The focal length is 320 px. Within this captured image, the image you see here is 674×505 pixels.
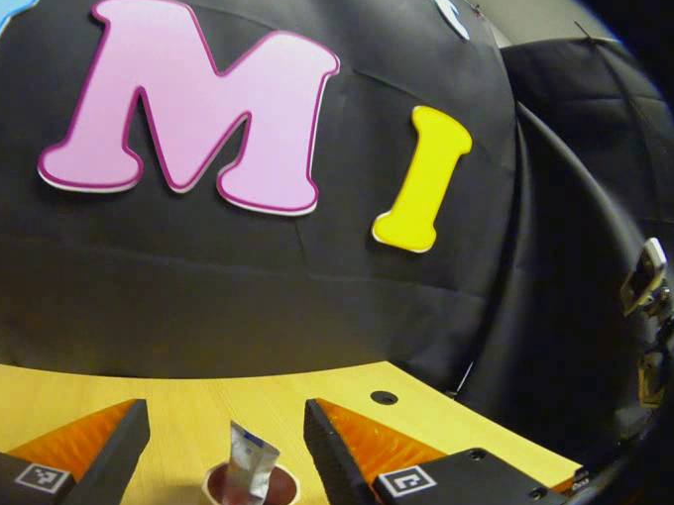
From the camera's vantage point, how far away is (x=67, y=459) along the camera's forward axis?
0.052 metres

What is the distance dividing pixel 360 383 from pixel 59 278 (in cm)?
57.0

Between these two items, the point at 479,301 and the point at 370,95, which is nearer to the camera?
the point at 370,95

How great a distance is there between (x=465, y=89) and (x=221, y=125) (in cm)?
60.2

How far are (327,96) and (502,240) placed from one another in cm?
65.2

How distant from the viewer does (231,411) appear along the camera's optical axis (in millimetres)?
404

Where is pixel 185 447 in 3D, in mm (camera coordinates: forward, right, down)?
(293, -165, 279)

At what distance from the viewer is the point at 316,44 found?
398mm

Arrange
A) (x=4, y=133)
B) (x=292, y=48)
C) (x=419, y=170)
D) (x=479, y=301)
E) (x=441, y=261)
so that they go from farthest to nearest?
(x=479, y=301), (x=441, y=261), (x=419, y=170), (x=292, y=48), (x=4, y=133)

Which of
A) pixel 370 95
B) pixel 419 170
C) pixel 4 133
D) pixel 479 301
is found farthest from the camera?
pixel 479 301

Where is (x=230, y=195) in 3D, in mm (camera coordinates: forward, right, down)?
(385, -133, -85)

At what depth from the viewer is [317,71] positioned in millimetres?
410

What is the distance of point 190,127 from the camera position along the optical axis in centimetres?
32.8

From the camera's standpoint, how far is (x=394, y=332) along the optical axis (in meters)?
0.676

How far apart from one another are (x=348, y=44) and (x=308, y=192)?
1.013ft

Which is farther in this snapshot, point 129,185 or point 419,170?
point 419,170

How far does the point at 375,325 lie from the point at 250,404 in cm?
30.4

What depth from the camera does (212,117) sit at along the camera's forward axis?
340 mm

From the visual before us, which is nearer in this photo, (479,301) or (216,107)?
(216,107)

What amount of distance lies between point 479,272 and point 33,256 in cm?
91.7

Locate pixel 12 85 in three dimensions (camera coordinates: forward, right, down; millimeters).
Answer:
(167, -337, -239)

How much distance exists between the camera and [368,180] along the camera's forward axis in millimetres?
517

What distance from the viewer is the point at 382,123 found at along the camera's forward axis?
0.505m
